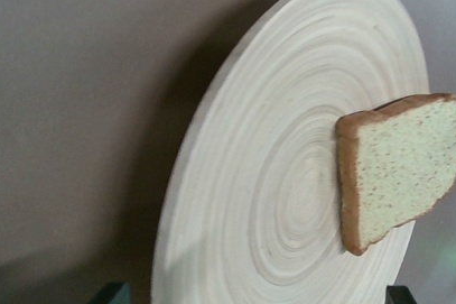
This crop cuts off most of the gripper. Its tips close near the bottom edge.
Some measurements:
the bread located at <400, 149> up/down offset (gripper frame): up 3.0 centimetres
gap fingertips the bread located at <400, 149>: 21.4 centimetres
